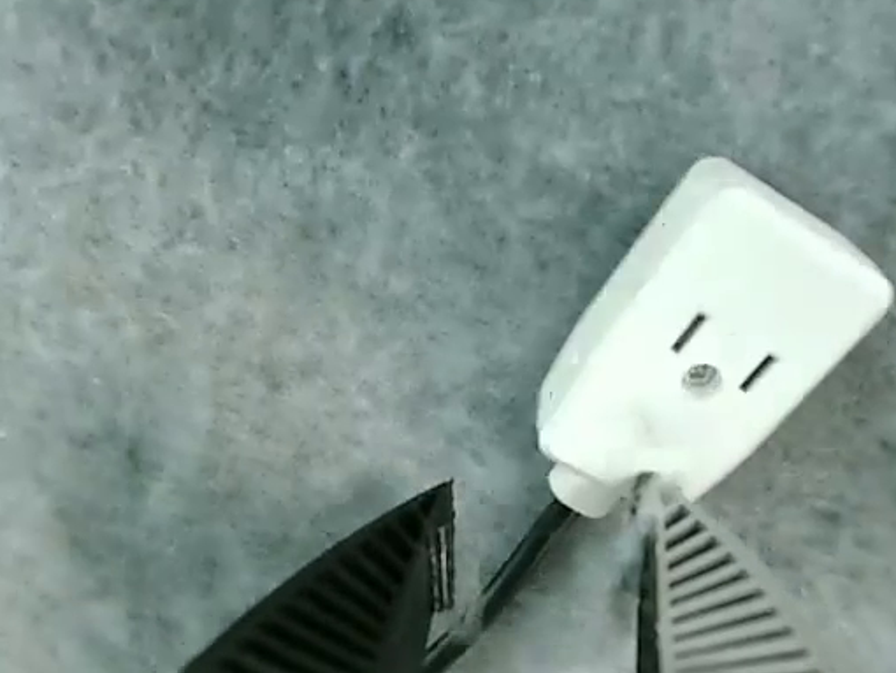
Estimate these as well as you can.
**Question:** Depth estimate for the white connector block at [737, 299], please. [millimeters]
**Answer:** 108 mm

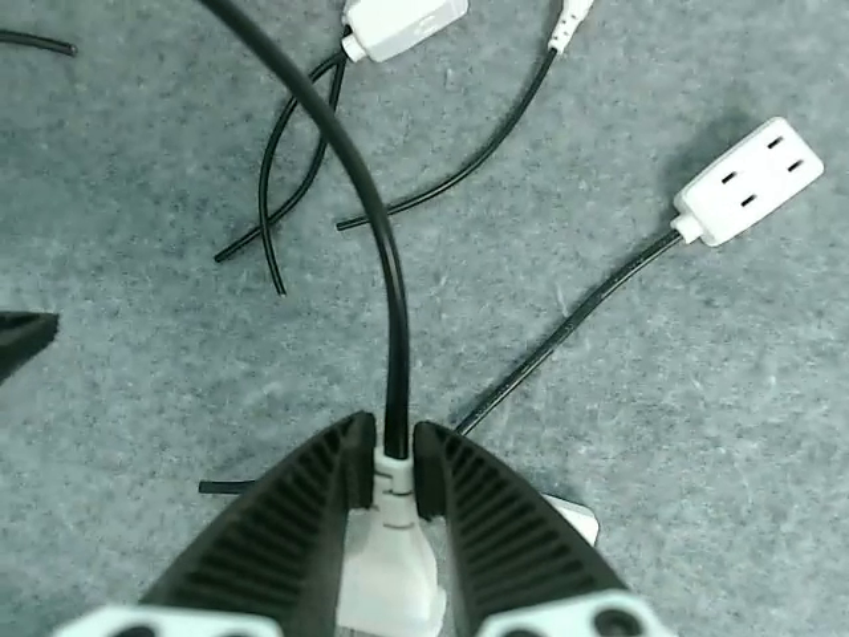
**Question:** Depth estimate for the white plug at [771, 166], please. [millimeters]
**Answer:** 235 mm

